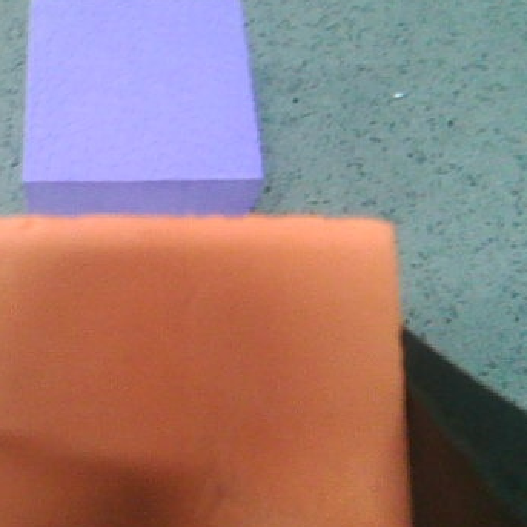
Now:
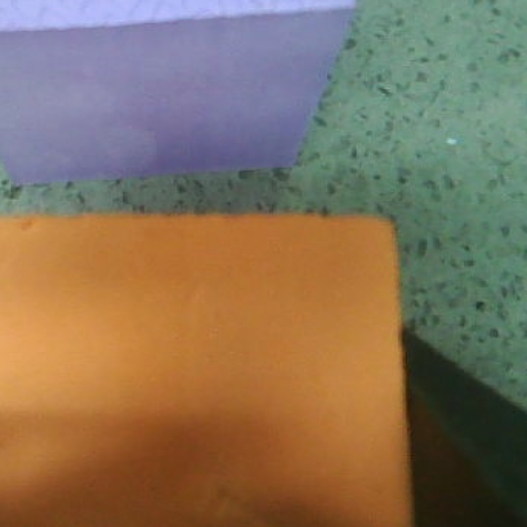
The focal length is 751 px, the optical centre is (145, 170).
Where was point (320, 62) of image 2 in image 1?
[244, 206]
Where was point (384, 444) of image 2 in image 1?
moved
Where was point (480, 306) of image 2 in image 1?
hidden
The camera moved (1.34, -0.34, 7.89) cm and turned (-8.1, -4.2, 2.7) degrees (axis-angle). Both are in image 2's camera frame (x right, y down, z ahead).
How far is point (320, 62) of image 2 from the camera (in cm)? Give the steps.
Match in image 1: (244, 206)
Lens distortion: small
With the camera's turn undone = (244, 206) rotated by (8.1, 4.2, -2.7) degrees = (300, 93)
Parallax in y = 93 − 62 = 31 px
Pixels from centre = 93 − 170 = -77 px
Depth = (focal length × move down − pixels from centre × move ahead) ÷ parallax = (751 × (-0.34) − (-77) × 7.89) ÷ 31 = (-255.34 − (-607.53)) ÷ 31 = 352.19 ÷ 31 = 11.4 cm
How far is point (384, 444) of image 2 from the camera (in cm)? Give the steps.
Match in image 1: it moved, so can't triangulate
Depth ≈ 8.4 cm
